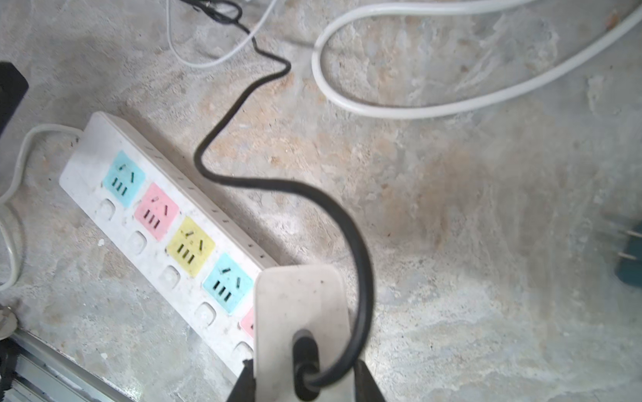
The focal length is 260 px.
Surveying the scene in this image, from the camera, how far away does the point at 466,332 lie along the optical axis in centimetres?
18.8

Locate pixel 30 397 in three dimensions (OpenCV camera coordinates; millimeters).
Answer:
(-334, 209, 257)

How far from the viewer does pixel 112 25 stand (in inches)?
10.43

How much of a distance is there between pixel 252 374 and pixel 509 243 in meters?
0.191

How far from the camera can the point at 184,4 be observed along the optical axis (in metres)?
0.250

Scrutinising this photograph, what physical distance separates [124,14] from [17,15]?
0.479 feet

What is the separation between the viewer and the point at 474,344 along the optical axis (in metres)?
0.187

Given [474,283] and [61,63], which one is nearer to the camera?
[474,283]

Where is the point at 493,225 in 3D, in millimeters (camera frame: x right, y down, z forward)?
(122, 18, 191)

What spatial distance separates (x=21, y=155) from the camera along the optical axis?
275 mm

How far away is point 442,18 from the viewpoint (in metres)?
0.207

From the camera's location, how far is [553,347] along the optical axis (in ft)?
0.585

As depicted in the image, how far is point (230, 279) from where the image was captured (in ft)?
0.632

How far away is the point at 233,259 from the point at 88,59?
0.258m

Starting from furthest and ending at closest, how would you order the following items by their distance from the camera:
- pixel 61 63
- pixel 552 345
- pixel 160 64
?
pixel 61 63
pixel 160 64
pixel 552 345

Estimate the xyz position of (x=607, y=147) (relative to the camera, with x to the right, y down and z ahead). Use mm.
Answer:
(184, -31, 183)

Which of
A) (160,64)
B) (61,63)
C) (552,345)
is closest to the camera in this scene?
(552,345)

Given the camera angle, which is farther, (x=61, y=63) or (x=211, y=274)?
(x=61, y=63)

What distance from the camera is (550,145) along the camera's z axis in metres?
0.189

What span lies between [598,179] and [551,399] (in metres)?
0.142

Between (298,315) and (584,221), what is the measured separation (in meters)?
0.208

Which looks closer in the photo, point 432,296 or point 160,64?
point 432,296

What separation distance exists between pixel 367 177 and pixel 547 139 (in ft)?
0.395
